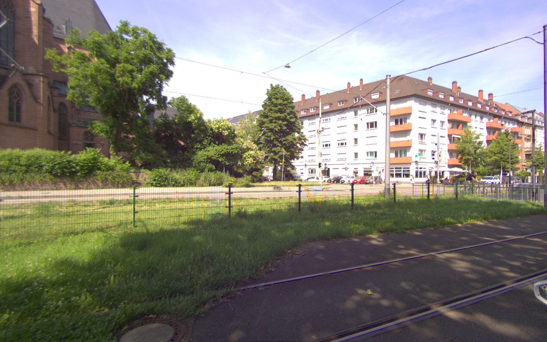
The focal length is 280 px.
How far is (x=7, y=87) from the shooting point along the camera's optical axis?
27652 millimetres

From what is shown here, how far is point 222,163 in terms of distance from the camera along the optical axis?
118ft

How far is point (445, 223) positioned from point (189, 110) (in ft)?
108

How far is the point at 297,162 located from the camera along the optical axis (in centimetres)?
7047

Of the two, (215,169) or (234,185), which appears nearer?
(234,185)

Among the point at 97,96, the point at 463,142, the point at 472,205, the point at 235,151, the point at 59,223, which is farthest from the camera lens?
the point at 463,142

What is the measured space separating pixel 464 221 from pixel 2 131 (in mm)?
37696

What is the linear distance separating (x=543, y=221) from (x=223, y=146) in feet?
98.1

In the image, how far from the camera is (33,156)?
2274 centimetres

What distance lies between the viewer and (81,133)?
3933 centimetres

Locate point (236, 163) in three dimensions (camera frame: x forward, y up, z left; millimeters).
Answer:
(40238, 1326, 5553)

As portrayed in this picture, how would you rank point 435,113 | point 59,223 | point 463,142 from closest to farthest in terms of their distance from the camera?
point 59,223 → point 463,142 → point 435,113

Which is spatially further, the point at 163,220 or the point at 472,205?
the point at 472,205

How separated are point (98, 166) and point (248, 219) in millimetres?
23029

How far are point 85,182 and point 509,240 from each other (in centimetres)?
2866

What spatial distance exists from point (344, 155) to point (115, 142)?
43992 millimetres

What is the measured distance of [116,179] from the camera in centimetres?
2625

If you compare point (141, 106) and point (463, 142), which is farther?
point (463, 142)

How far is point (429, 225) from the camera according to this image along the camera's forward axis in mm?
7847

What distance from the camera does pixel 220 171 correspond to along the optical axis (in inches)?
1387

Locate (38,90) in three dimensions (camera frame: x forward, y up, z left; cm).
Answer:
(3041, 860, 2567)

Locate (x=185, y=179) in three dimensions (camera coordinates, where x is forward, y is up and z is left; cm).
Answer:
(3076, -68, 990)

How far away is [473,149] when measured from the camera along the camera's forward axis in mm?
42183
